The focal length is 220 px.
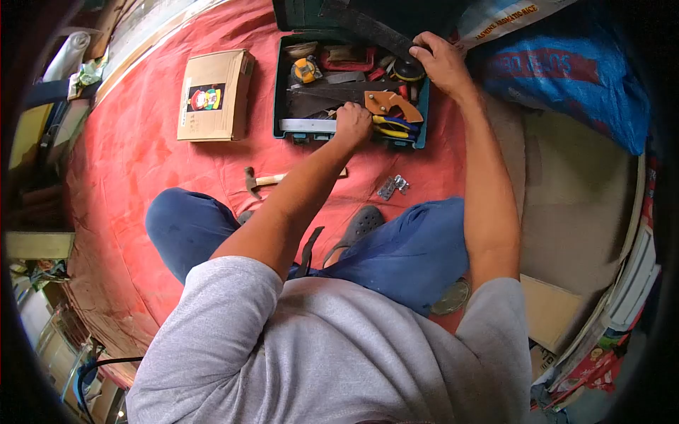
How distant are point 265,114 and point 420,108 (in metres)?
0.45

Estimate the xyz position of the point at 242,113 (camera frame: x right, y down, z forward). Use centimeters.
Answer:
(-28.0, -29.5, 54.2)

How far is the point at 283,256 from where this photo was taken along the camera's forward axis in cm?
24.4

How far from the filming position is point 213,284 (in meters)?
0.17

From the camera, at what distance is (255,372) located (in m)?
0.14

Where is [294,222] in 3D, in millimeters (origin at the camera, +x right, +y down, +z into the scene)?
(-54, 9, 265)

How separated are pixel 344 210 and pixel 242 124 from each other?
16.04 inches

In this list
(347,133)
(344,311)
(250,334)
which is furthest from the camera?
(347,133)

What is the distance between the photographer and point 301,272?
0.41 meters

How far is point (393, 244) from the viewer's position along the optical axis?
0.41 meters

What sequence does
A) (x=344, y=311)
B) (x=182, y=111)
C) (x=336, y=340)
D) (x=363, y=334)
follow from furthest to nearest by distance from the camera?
(x=182, y=111) → (x=344, y=311) → (x=363, y=334) → (x=336, y=340)

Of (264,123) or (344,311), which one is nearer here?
(344,311)

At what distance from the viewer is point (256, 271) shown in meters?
0.20

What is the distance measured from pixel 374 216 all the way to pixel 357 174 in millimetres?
135

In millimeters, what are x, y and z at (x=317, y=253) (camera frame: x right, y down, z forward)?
(-72, 132, 727)

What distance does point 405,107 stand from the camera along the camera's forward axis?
507mm

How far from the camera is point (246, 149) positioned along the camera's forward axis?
58.9 centimetres

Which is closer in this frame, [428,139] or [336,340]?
[336,340]

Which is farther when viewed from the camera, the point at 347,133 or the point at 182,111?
the point at 182,111

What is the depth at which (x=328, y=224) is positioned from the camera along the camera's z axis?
0.70 metres

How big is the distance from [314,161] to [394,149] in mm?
363

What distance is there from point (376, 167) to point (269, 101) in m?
0.37

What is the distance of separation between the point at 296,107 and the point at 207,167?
332mm
